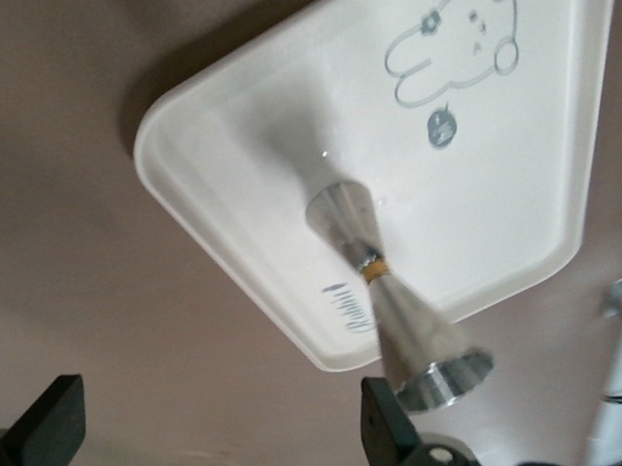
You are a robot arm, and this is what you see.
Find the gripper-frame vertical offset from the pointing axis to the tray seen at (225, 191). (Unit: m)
0.07 m up.
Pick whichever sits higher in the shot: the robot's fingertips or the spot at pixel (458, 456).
The robot's fingertips.
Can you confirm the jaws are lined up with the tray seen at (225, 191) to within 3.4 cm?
Nope.
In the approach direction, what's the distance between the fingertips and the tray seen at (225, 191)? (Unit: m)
About 0.09 m.
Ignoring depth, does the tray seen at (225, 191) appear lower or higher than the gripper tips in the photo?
Higher.
